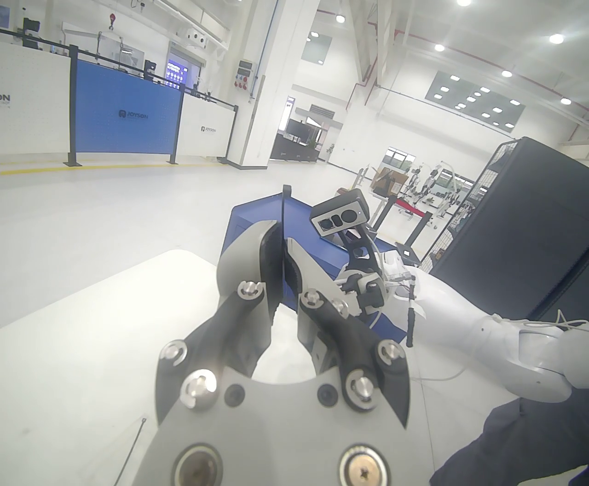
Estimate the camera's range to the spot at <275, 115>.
4.414 metres

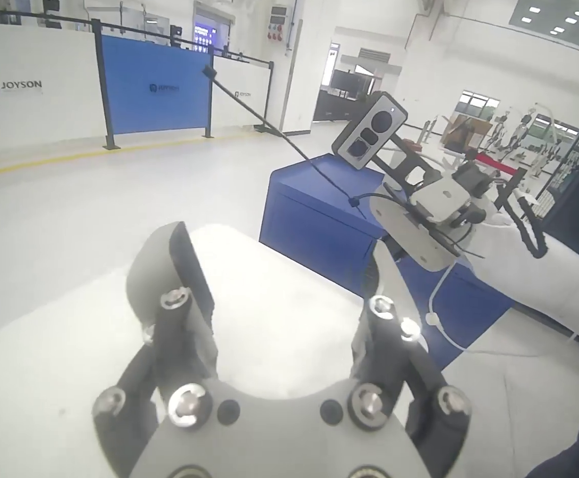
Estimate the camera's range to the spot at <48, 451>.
0.234 metres

